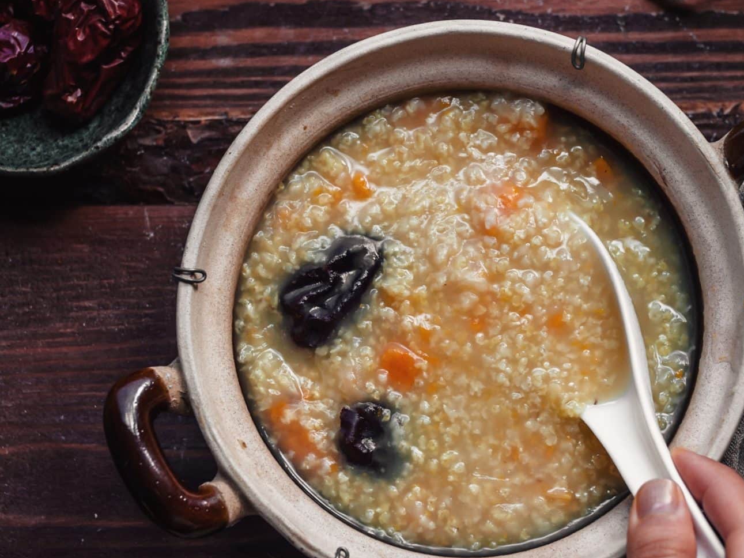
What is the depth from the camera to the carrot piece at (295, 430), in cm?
58.6
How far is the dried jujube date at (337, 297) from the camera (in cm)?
58.1
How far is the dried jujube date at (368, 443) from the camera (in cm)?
57.8
